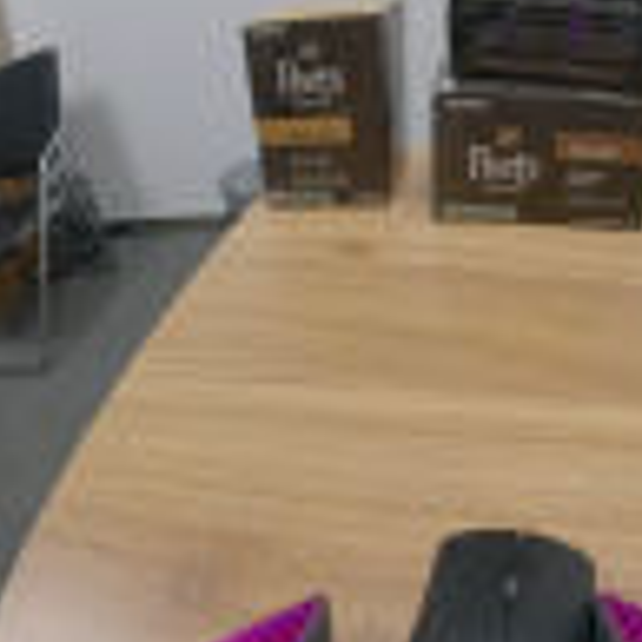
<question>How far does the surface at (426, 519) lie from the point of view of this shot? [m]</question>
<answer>0.22 m</answer>
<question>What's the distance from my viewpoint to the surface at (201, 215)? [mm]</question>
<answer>1997 mm</answer>
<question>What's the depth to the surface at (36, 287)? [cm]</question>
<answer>199 cm</answer>
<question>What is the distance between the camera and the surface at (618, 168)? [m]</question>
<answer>0.33 m</answer>
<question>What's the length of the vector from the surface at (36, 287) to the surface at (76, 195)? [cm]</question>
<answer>44 cm</answer>
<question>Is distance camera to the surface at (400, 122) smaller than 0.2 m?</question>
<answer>no</answer>
